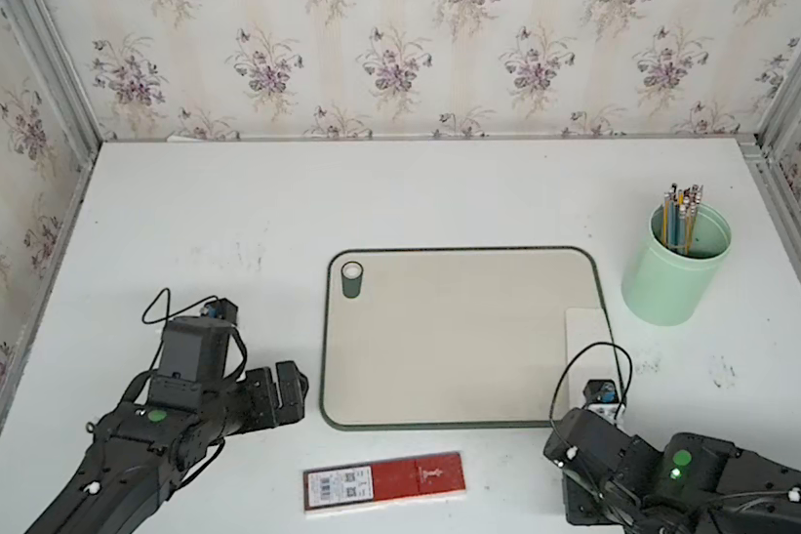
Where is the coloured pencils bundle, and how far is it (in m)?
(680, 204), 0.907 m
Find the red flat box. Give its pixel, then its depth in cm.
(402, 481), 84.8 cm
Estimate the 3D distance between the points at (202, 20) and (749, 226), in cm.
91.9
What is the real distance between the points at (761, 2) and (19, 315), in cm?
120.4
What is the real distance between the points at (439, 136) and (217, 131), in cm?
39.2
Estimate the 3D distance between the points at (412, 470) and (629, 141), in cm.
70.8
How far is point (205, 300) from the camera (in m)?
0.822
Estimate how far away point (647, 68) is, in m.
1.184
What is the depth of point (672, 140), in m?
1.266
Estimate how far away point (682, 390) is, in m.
0.949
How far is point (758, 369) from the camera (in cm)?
96.3
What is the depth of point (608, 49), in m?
1.150
